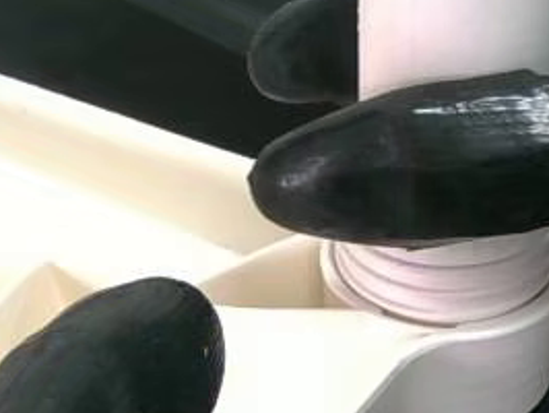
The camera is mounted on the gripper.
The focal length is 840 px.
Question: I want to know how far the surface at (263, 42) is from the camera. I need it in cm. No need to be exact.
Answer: 21 centimeters

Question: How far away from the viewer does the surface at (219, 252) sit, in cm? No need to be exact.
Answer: 23 centimeters

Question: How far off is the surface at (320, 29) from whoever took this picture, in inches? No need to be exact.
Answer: 8 inches

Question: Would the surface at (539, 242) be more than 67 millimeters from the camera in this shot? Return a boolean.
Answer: True

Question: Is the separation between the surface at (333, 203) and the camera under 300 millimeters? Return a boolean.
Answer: True

